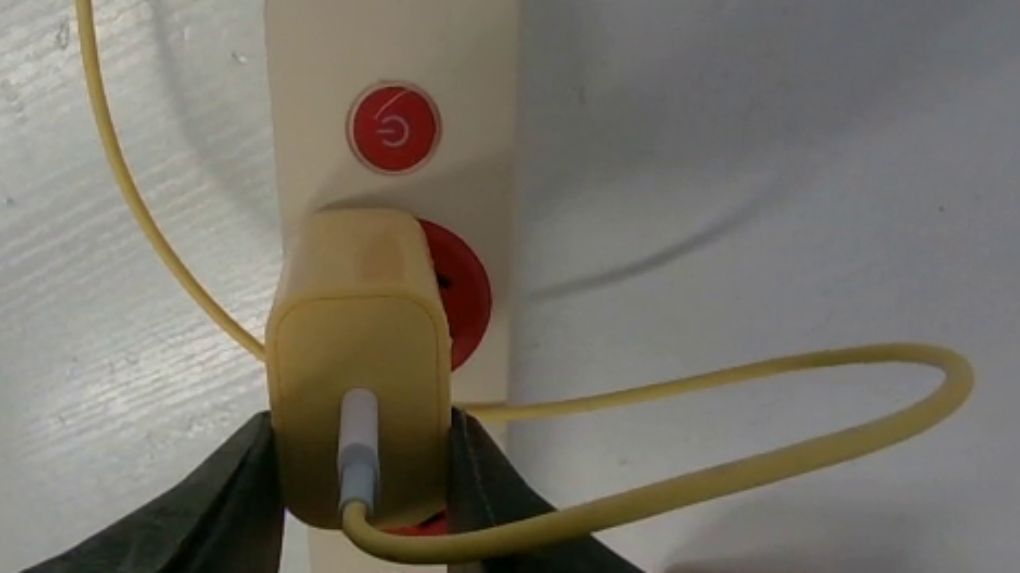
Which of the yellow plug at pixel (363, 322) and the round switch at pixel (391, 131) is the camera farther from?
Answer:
The round switch, it's more distant.
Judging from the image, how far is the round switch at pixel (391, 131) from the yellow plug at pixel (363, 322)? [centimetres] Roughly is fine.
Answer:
I get 4 centimetres.
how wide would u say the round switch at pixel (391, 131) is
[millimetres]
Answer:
About 17 millimetres across.
